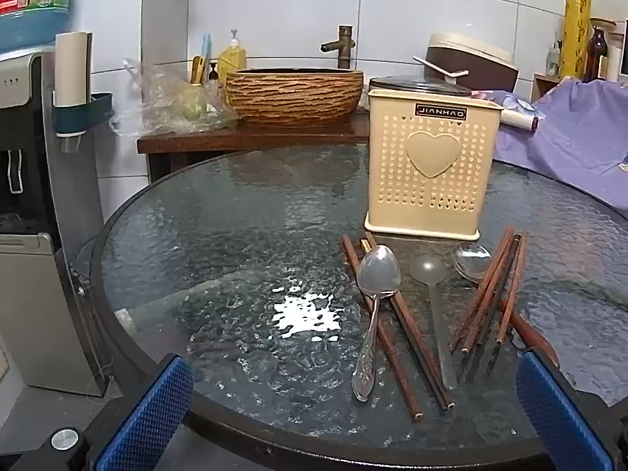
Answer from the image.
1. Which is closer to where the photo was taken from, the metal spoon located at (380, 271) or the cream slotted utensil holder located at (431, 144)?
the metal spoon
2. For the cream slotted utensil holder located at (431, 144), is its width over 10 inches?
nope
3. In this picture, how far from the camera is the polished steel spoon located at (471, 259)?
14.7 inches
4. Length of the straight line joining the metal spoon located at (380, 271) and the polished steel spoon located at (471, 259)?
3.8 inches
